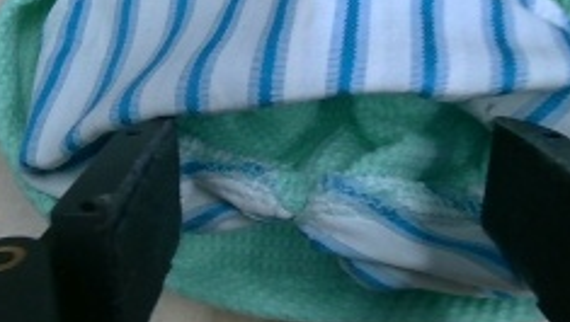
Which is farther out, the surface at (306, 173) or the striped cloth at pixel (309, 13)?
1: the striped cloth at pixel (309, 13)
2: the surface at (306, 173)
2: the surface at (306, 173)
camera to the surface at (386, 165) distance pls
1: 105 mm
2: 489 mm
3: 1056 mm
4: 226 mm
1: 105 mm
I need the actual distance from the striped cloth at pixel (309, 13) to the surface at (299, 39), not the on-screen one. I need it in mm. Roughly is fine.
5 mm
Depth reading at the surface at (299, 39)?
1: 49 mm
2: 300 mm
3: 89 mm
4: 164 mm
3: 89 mm
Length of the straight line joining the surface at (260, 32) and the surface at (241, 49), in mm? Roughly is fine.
5 mm
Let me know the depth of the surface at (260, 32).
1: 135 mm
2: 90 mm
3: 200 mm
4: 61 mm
2: 90 mm
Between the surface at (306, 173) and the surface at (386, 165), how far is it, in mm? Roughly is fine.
18 mm
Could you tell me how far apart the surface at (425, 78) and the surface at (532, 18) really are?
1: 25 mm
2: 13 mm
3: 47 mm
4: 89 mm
1: 25 mm
